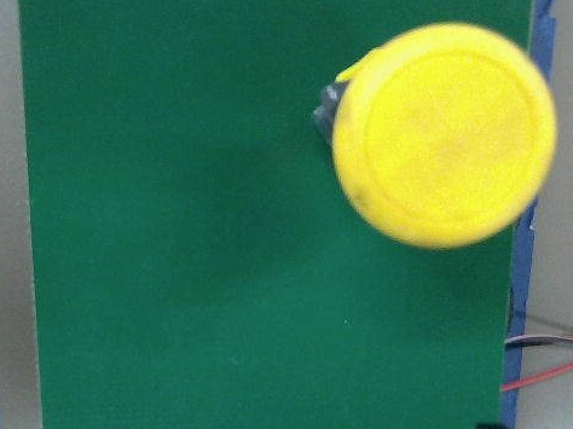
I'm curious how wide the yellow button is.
2in
